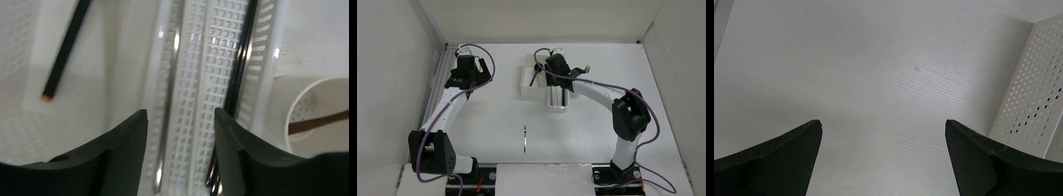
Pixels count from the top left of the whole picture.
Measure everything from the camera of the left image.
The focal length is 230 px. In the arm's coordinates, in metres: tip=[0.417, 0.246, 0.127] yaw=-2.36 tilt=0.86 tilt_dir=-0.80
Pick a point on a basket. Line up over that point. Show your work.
Basket: at (275, 6)
Going straight down, the gripper lands at: (182, 101)
Gap right in the image ≈ 0.085 m
Gap up in the image ≈ 0.087 m
Image right, in the arm's axes = (cos(yaw), sin(yaw)) = (cos(-2.36), sin(-2.36)) = (-0.710, -0.704)
Image up, in the arm's axes = (-sin(yaw), cos(yaw)) = (0.704, -0.710)
Move = gap right × image right + gap up × image up = 0.085 × (-0.710, -0.704) + 0.087 × (0.704, -0.710) = (0.001, -0.122) m
New position = tip + move = (0.417, 0.246) + (0.001, -0.122) = (0.418, 0.124) m
Length of the move = √(0.001² + (-0.122)²) = 0.122 m
Lined up before moving (within 0.02 m)? 0.122 ≥ 0.02, so no
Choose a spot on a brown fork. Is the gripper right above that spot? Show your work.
Brown fork: at (334, 116)
Going straight down, the gripper lands at: (182, 101)
Gap right in the image ≈ 0.132 m
Gap up in the image ≈ -0.011 m
Image right, in the arm's axes = (cos(yaw), sin(yaw)) = (cos(-2.36), sin(-2.36)) = (-0.710, -0.704)
Image up, in the arm's axes = (-sin(yaw), cos(yaw)) = (0.704, -0.710)
Move = gap right × image right + gap up × image up = 0.132 × (-0.710, -0.704) + (-0.011) × (0.704, -0.710) = (-0.101, -0.085) m
New position = tip + move = (0.417, 0.246) + (-0.101, -0.085) = (0.316, 0.161) m
Length of the move = √((-0.101)² + (-0.085)²) = 0.132 m
Lined up (within 0.02 m)? 0.132 ≥ 0.02, so no
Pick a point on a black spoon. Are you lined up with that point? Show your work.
Black spoon: at (88, 0)
Going straight down, the gripper lands at: (182, 101)
Gap right in the image ≈ -0.079 m
Gap up in the image ≈ 0.091 m
Image right, in the arm's axes = (cos(yaw), sin(yaw)) = (cos(-2.36), sin(-2.36)) = (-0.710, -0.704)
Image up, in the arm's axes = (-sin(yaw), cos(yaw)) = (0.704, -0.710)
Move = gap right × image right + gap up × image up = -0.079 × (-0.710, -0.704) + 0.091 × (0.704, -0.710) = (0.120, -0.009) m
New position = tip + move = (0.417, 0.246) + (0.120, -0.009) = (0.537, 0.237) m
Length of the move = √(0.120² + (-0.009)²) = 0.120 m
Lined up (within 0.02 m)? 0.120 ≥ 0.02, so no
